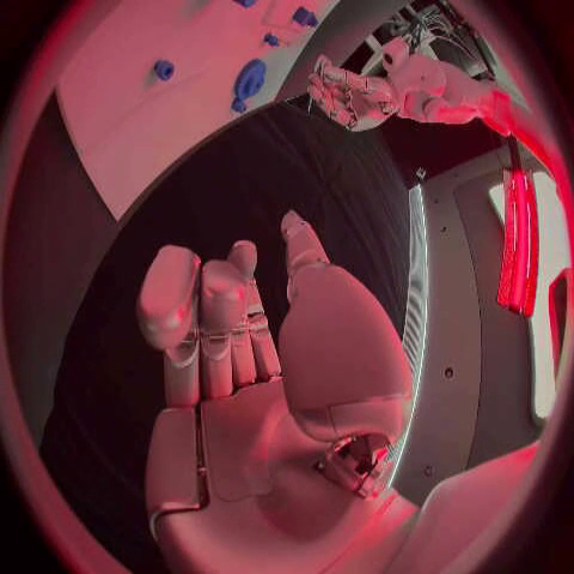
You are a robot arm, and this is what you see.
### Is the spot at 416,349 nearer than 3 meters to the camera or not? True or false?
true

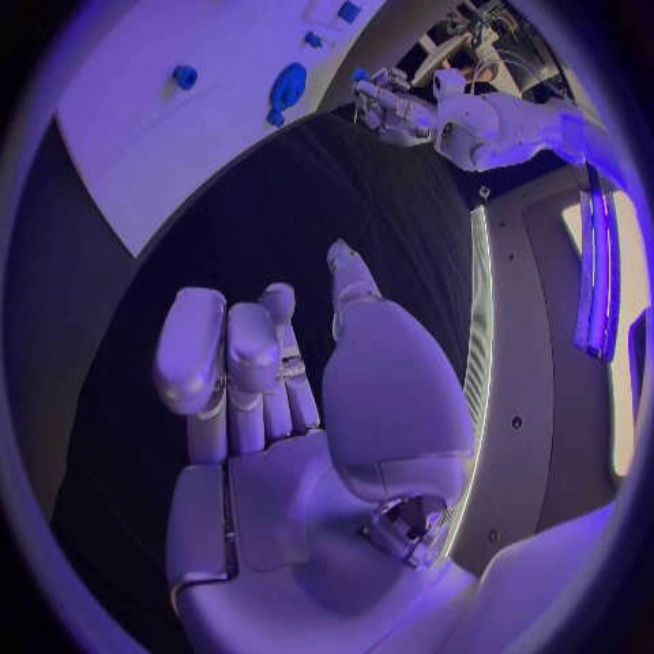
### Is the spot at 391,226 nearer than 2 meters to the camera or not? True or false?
true

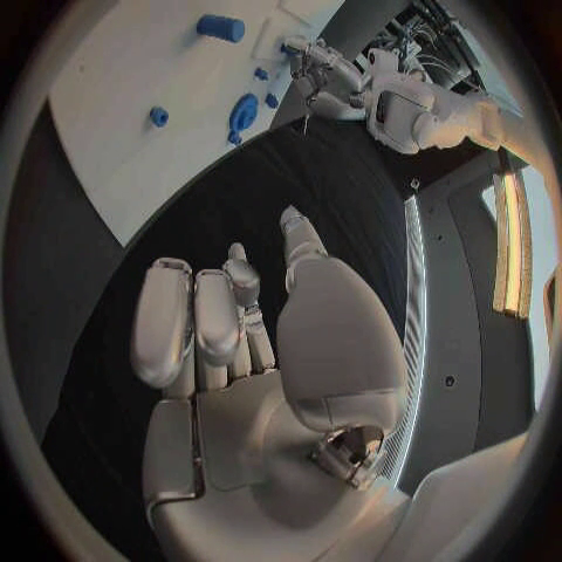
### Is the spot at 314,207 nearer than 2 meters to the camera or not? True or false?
true

